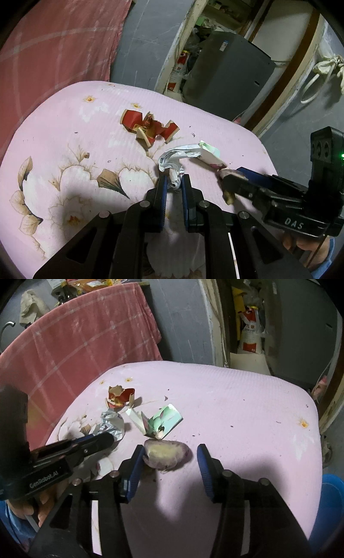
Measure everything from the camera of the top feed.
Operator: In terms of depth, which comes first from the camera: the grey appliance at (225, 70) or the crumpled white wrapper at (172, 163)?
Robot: the crumpled white wrapper
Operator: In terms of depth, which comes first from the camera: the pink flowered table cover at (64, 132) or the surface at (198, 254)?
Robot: the surface at (198, 254)
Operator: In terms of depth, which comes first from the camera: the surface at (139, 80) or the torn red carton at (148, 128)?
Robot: the torn red carton at (148, 128)
